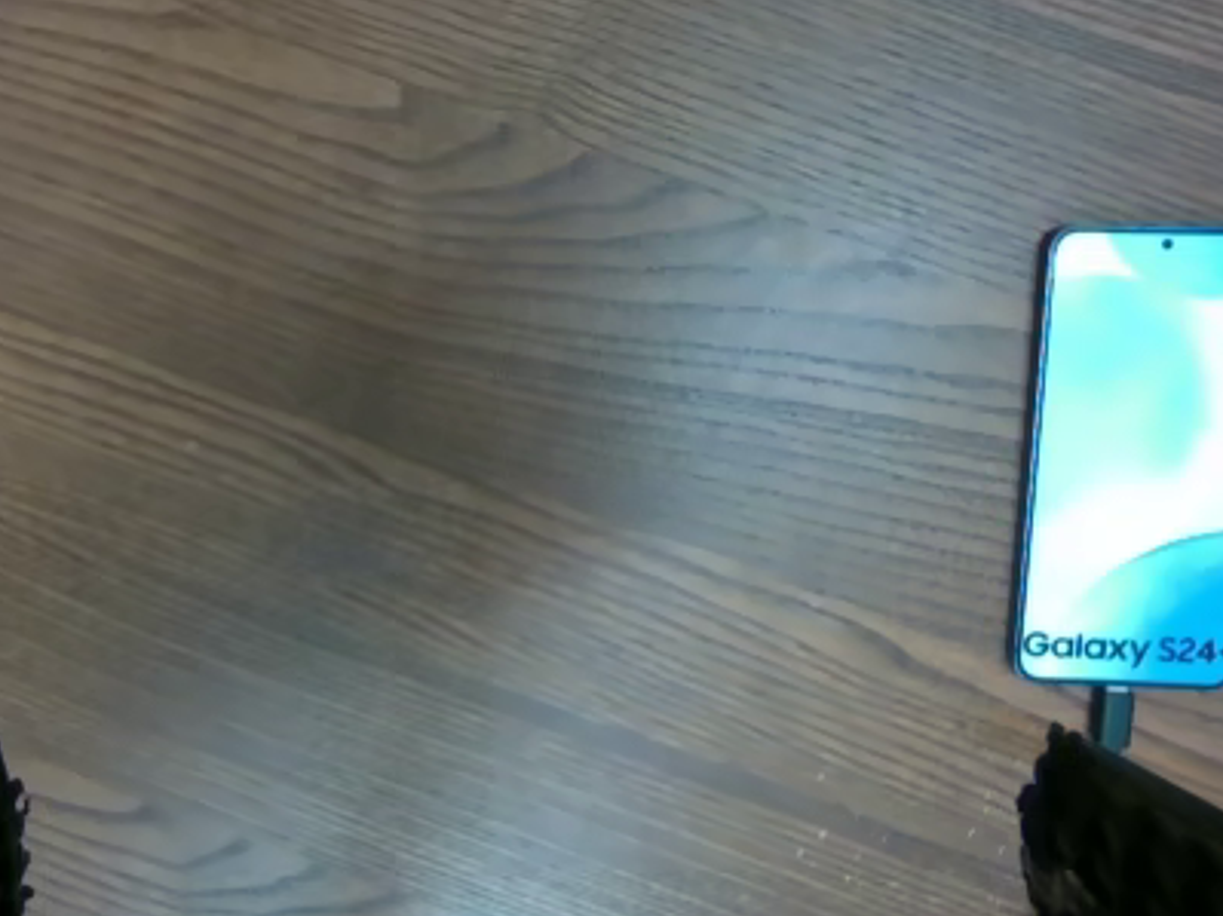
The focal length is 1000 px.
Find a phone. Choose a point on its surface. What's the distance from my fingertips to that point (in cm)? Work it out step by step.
Where the fingertips would meet: at (485, 796), depth ~ 9.5 cm
Phone: at (1157, 314), depth ~ 33.0 cm
Forward = object depth - fingertip depth = 33.0 - 9.5 = 23.5 cm
Right of the fingertips ~ 22.2 cm
Down from the fingertips ~ -7.7 cm
Straight-line distance = sqrt(forward**2 + right**2 + down**2) = sqrt(23.5**2 + 22.2**2 + (-7.7)**2) = 33.2 cm
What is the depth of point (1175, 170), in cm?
33.3
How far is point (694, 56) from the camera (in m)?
0.338
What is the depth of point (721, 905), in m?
0.372
